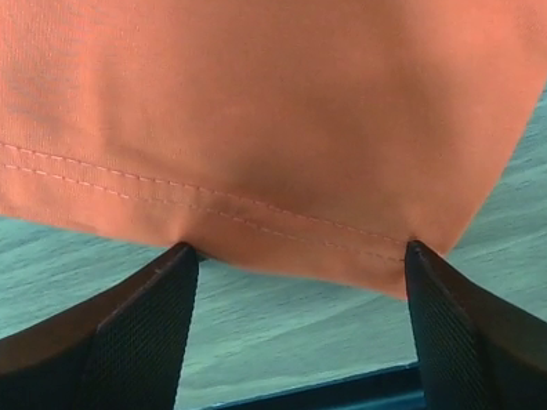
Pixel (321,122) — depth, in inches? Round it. About 5 in
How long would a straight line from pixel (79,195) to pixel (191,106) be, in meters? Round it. About 0.04 m
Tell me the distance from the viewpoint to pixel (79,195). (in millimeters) About 143 mm
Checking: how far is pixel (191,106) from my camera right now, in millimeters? About 123 mm
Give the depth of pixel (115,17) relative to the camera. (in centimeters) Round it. About 11 cm
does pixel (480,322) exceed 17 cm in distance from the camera No
